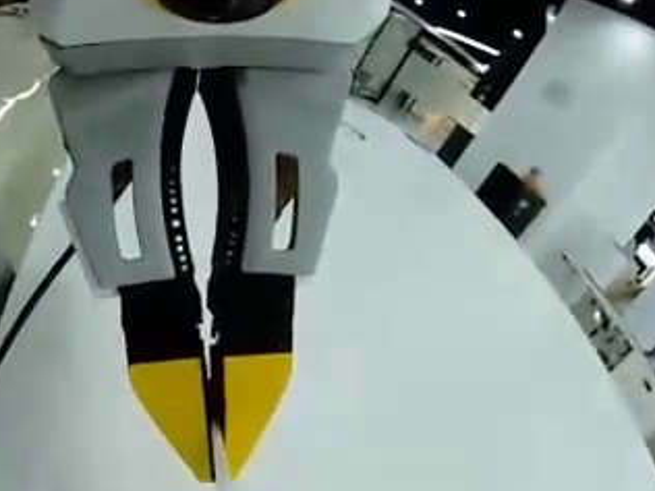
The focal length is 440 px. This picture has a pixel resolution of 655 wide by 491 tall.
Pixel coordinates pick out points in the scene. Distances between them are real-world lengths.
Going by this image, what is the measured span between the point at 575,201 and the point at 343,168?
8.071 ft

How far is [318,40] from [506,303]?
2.454ft

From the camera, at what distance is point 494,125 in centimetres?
322.0

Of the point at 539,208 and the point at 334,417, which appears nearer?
the point at 334,417

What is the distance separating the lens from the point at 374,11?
0.089 m

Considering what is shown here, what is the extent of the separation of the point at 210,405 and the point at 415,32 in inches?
259.07

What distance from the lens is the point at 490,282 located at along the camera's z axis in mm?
779

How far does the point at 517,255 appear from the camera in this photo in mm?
1177

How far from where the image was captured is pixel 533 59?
10.055 ft

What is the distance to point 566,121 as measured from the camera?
8.977 ft

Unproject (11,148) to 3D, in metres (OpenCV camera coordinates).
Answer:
(-1.414, -0.549, 1.645)

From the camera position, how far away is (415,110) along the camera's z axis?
581.1 cm

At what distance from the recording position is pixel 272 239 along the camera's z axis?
0.133 m

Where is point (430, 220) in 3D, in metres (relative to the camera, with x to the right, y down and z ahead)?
(0.202, -0.054, 0.851)

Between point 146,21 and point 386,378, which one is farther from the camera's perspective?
point 386,378

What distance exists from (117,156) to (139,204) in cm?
1.6

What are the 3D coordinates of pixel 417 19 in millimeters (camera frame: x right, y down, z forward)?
(1419, -3271, 5645)

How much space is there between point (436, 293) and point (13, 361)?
50.1cm

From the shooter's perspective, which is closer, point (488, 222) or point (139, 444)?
point (139, 444)

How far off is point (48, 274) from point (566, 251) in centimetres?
303.8

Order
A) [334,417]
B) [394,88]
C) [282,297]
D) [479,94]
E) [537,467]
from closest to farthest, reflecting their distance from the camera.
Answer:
[282,297] → [334,417] → [537,467] → [479,94] → [394,88]

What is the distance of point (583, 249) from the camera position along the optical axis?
264.1 centimetres

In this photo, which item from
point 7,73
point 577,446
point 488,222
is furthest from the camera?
point 7,73
